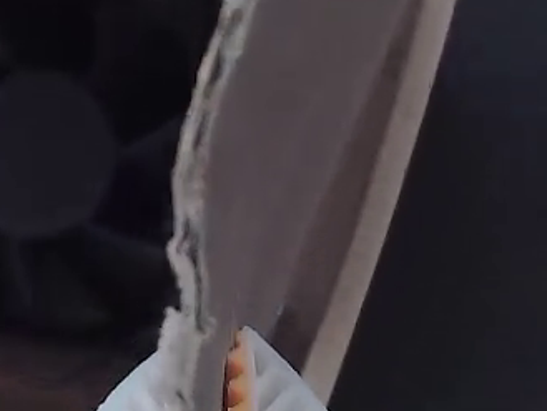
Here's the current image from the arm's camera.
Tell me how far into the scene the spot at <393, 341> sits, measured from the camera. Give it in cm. 24.7
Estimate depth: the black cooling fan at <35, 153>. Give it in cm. 22.5
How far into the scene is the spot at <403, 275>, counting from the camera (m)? 0.246
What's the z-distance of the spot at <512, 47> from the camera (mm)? 241
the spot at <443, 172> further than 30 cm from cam no
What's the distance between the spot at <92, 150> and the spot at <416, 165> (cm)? 8.6
